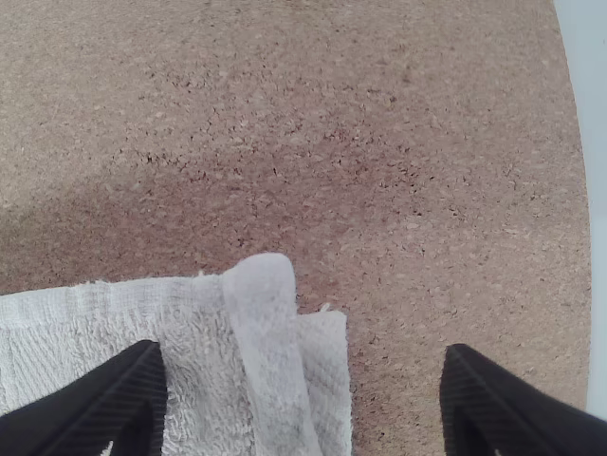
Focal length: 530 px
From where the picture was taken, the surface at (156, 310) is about 13.0 cm away.
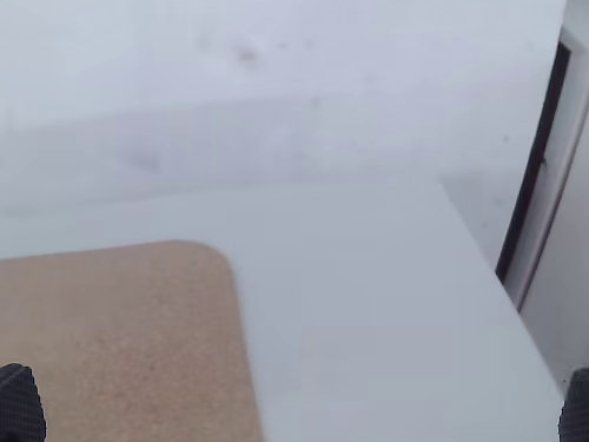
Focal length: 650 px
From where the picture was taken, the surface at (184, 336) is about 39.2 cm away.
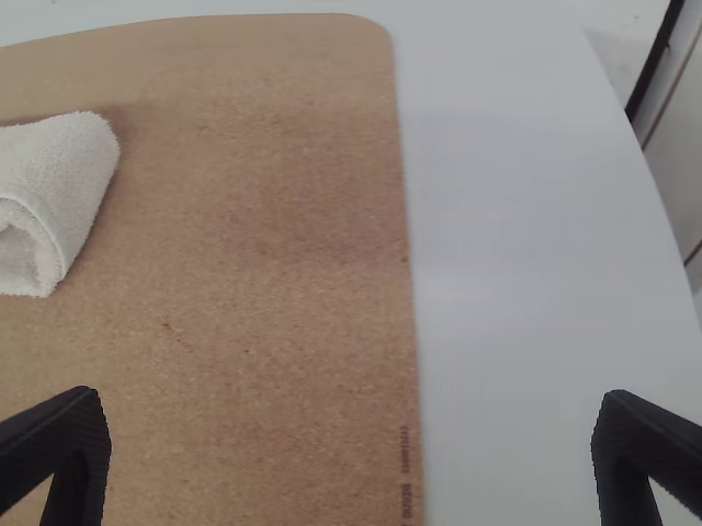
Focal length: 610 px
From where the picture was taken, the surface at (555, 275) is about 33.3 cm away.
